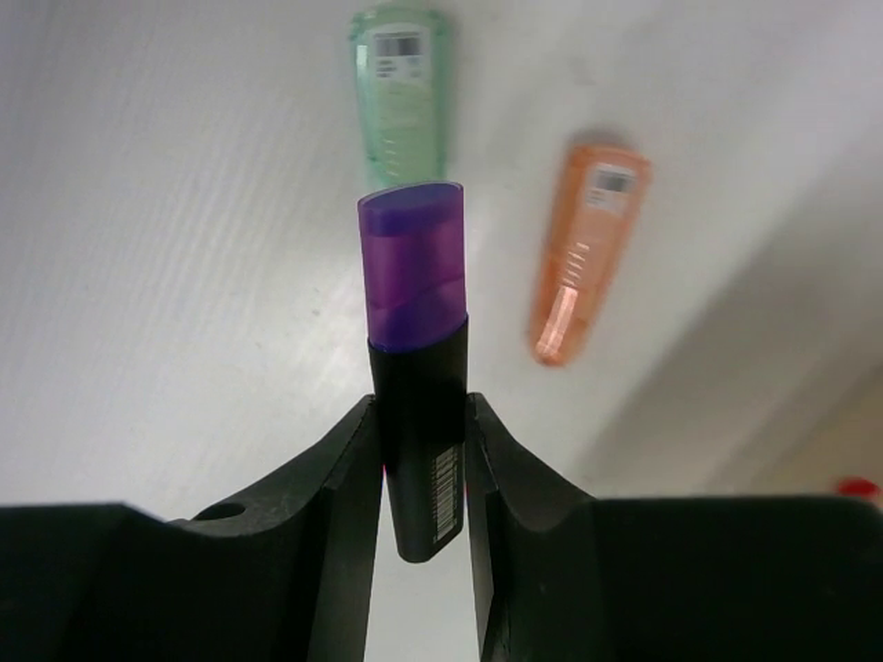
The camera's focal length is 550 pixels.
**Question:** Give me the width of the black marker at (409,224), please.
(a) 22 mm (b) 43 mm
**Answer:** a

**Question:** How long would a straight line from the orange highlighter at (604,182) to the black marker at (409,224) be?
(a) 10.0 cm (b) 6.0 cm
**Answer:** a

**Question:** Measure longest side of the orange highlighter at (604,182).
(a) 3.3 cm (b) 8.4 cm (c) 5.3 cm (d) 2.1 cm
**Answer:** b

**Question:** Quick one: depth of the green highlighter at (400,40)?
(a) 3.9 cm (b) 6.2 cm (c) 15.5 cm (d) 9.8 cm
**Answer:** c

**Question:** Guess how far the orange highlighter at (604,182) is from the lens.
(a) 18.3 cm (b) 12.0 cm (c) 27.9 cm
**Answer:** a

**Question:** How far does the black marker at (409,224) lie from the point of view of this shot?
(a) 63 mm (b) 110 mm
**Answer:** b

